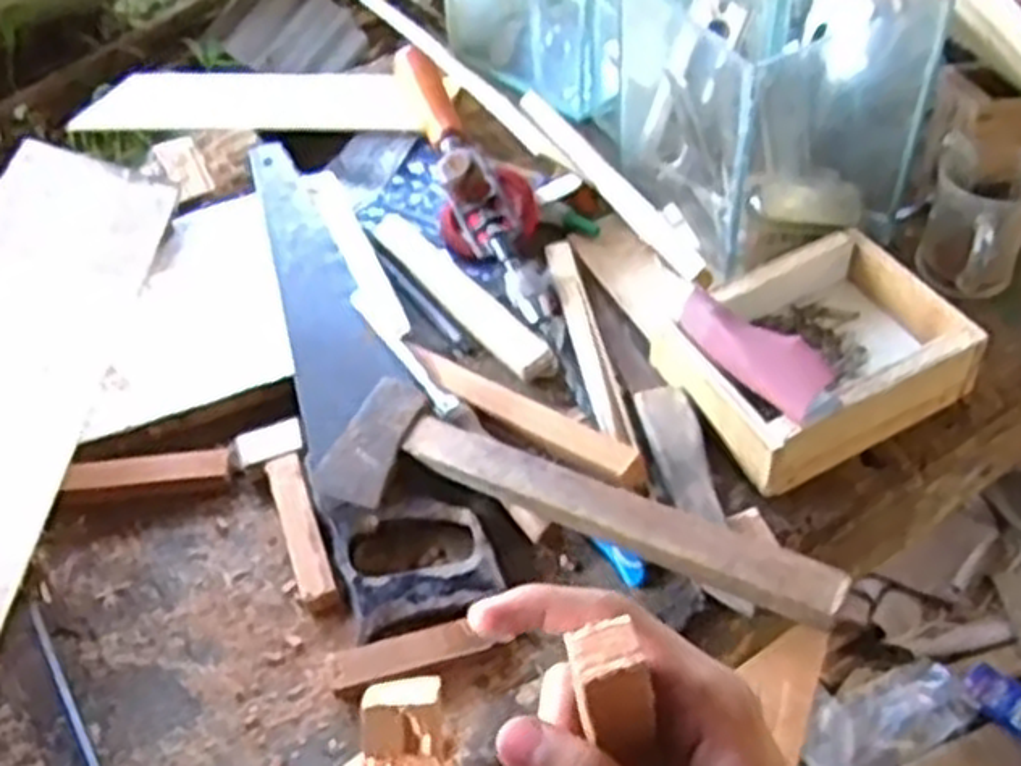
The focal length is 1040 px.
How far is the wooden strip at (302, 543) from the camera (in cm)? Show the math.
Endpoints: (278, 458), (325, 613)
Actual size ≈ 9.8 cm
Size in the image = √((325 − 278)² + (613 − 458)²) = 162 px
Distance from the camera = focal length × actual size / size in the image = 1040 × 9.8 / 162 = 62.9 cm
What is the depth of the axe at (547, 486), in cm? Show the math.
Endpoints: (333, 444), (849, 579)
Actual size ≈ 31.0 cm
Size in the image = √((849 − 333)² + (579 − 444)²) = 533 px
Distance from the camera = focal length × actual size / size in the image = 1040 × 31.0 / 533 = 60.5 cm
